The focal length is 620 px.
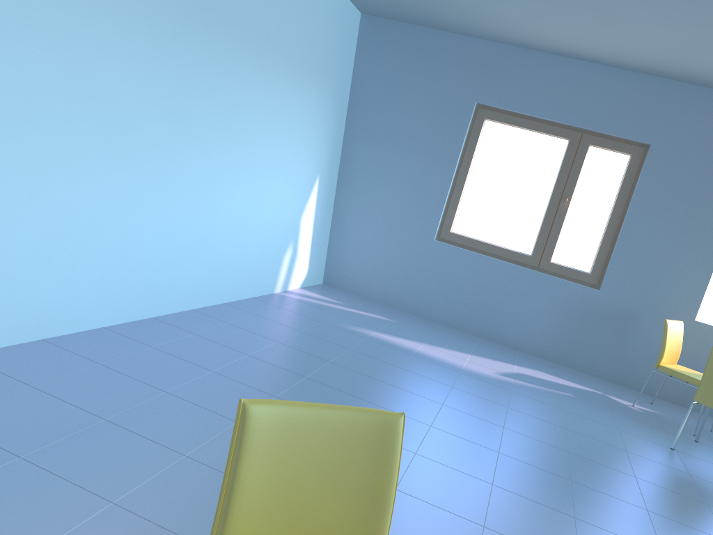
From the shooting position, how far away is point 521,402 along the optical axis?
13.0 ft

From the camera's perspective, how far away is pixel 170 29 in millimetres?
3060

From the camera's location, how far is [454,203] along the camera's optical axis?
5573mm

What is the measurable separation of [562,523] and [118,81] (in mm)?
2689

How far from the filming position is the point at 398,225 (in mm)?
5681

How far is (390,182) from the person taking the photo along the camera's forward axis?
5672 millimetres

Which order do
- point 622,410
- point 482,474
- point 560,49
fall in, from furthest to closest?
point 560,49, point 622,410, point 482,474

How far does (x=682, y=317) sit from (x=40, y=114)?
481 cm

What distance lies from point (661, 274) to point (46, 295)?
453 cm

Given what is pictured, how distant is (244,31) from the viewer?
3.73m

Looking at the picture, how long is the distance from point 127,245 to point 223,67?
1193 millimetres

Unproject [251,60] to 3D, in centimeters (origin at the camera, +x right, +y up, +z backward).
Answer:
(-66, 129, -387)

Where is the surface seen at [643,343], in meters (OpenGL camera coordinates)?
(2.39, -0.63, -5.15)

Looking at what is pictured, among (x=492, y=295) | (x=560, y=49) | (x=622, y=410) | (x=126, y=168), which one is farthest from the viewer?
(x=492, y=295)

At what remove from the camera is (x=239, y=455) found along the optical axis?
107 centimetres

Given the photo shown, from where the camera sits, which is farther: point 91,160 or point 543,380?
point 543,380

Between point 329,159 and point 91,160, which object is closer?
point 91,160

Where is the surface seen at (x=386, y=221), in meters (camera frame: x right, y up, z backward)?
(0.28, 0.43, -5.71)

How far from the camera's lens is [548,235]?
538 centimetres

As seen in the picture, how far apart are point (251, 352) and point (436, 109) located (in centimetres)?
308

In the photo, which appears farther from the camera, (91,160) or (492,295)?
(492,295)

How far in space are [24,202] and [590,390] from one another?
407cm

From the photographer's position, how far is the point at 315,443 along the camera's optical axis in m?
1.15
